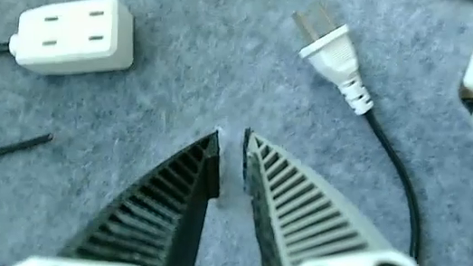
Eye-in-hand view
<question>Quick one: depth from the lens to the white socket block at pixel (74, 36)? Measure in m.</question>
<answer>Approximately 0.179 meters</answer>
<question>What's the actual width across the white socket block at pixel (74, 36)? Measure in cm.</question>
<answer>Approximately 3.1 centimeters</answer>
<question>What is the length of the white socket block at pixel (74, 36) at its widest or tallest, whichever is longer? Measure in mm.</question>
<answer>Approximately 56 millimeters</answer>
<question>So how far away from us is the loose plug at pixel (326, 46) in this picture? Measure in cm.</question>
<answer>Approximately 17.4 centimeters</answer>
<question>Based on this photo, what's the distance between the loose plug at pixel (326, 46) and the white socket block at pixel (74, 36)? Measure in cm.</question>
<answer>Approximately 11.0 centimeters</answer>
